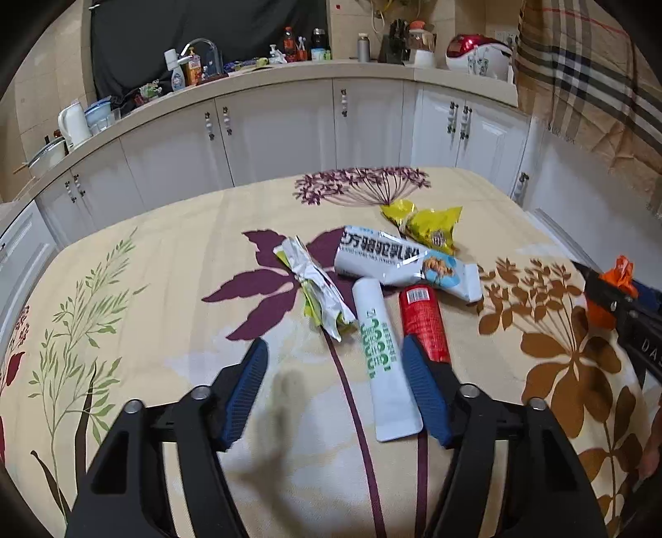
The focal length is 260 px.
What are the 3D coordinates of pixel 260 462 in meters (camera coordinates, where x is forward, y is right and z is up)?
(0.098, -0.037, -0.092)

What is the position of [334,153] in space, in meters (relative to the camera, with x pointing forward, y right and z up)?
(0.963, 0.002, 0.514)

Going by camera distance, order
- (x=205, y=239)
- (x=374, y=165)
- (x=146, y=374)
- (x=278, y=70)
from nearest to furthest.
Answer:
(x=146, y=374), (x=205, y=239), (x=278, y=70), (x=374, y=165)

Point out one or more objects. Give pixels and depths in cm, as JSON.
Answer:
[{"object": "floral-clothed worktop", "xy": [166, 290], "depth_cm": 18.0}]

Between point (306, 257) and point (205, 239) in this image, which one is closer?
point (306, 257)

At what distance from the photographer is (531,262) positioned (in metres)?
0.181

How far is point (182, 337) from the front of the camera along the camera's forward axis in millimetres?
149

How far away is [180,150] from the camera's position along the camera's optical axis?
2.485 ft

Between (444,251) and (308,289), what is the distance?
0.105m

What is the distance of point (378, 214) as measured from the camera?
23.5 centimetres

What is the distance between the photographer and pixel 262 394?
0.407 ft

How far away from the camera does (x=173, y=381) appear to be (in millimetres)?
126

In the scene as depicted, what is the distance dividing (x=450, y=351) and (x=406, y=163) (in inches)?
43.93

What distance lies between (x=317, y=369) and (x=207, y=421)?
77 mm

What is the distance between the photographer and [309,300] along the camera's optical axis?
146mm

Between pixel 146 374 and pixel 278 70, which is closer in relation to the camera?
pixel 146 374

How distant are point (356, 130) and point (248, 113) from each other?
0.432m

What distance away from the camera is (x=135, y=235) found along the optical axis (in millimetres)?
248
